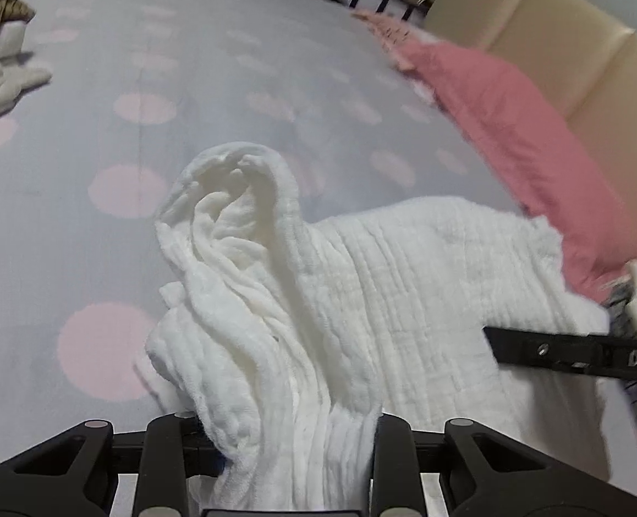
distance camera to the spot at (423, 27) (inches): 62
the spot at (615, 195) depth from viewpoint (inches): 28
depth offset the spot at (20, 388) relative to the spot at (175, 515) (inches): 5
the spot at (562, 52) range from camera (inches): 38
real distance the spot at (477, 153) to the spot at (423, 27) (inches): 45
